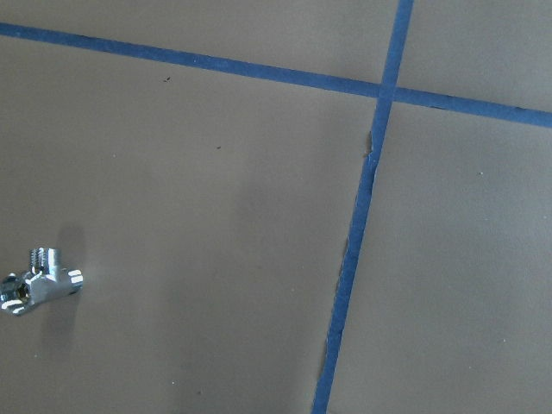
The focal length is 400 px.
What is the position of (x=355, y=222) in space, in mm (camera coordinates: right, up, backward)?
(55, -12, -279)

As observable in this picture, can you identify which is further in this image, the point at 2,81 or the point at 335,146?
the point at 2,81

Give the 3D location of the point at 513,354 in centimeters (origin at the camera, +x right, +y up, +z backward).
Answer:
(15.8, -9.9, -26.5)

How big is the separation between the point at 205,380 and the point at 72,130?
21.3 centimetres

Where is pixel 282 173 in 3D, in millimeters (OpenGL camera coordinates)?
(4, 23, -286)

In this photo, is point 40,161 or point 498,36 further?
point 40,161

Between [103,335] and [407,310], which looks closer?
[407,310]

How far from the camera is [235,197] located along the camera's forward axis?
28.9 centimetres

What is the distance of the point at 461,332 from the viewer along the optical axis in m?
0.269

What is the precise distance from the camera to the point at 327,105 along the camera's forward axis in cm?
28.4

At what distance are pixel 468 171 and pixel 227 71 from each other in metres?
0.184

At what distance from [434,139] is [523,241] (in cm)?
9.1

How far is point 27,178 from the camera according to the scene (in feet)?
1.012

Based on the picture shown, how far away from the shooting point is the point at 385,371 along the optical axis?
27.4cm

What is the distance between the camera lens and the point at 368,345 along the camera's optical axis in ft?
0.905

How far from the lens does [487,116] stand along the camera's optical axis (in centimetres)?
27.1

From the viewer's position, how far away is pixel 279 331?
283mm

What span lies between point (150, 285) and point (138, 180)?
0.079 m

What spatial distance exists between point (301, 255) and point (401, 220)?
0.241 feet

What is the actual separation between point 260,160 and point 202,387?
169 millimetres

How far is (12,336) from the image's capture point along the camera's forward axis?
0.307 meters
